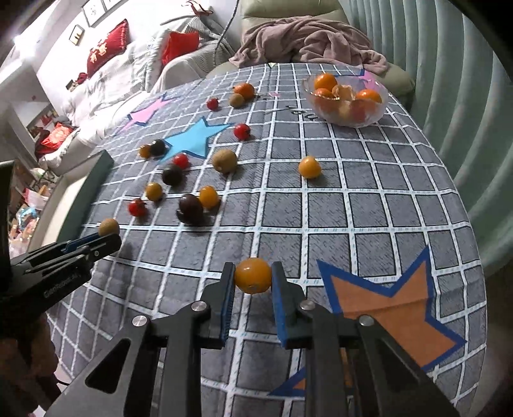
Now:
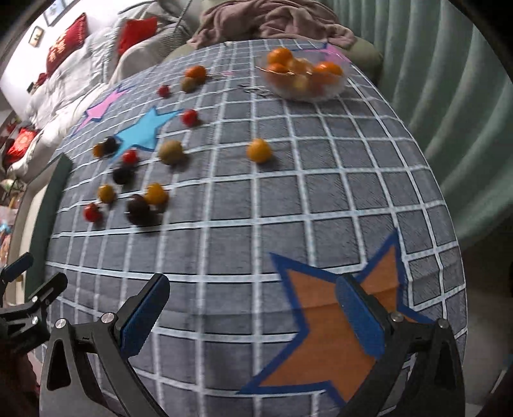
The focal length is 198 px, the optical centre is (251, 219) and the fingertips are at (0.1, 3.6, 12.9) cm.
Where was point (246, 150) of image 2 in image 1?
[297, 167]
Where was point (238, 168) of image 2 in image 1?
[289, 181]
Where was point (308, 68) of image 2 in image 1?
[352, 95]
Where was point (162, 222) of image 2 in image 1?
[213, 223]
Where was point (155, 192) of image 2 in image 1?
[208, 195]
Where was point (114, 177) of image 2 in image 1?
[163, 177]
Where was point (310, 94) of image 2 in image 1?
[353, 120]
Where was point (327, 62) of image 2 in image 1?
[368, 90]
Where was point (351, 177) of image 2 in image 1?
[389, 198]
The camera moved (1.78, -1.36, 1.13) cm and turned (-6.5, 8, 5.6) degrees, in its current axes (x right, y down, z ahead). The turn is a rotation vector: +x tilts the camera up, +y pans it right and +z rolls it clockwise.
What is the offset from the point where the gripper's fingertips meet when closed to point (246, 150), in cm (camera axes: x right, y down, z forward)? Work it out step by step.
Same point in image 1: (297, 167)
Lens distortion: too large to triangulate
Depth ≈ 18.3 cm
Right of the camera ≈ -0.5 cm
Down from the camera ≈ -6.6 cm
Offset = (right, down, depth) - fingertips = (-0.5, -6.6, 18.3) - (0.1, 3.6, 12.9) = (-0.6, -10.2, 5.4) cm
Between the fingers? no
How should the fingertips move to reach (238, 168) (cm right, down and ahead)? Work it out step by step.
Same point in image 1: (289, 181)
Lens distortion: small
With the camera's turn undone = (289, 181) rotated by (6.5, -8, -5.6) degrees = (257, 156)
Disparity in x = 257 - 238 = 19 px
Pixels from centre = 257 - 251 = 6 px
Depth = (focal length × move right - pixels from centre × move ahead) / disparity = (198 × 1.78 - 6 × 1.13) / 19 = (352.44 - 6.78) / 19 = 345.66 / 19 = 18.2 cm
Right of the camera ≈ -1.3 cm
Down from the camera ≈ -4.8 cm
Offset = (right, down, depth) - fingertips = (-1.3, -4.8, 18.2) - (0.1, 3.6, 12.9) = (-1.4, -8.4, 5.3) cm
Between the fingers? no
